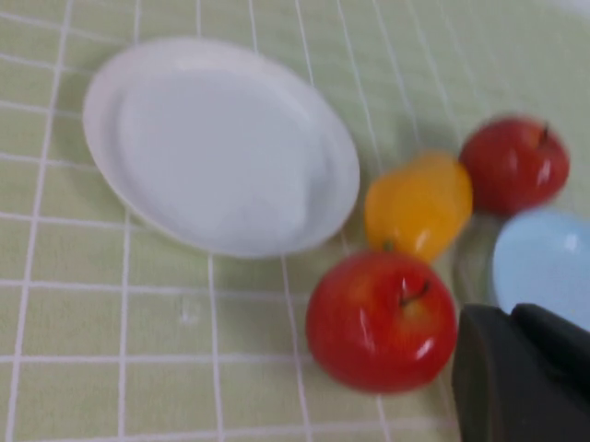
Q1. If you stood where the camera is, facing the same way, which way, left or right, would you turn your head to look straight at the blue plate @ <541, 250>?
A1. right

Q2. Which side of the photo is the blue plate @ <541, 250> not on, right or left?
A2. left

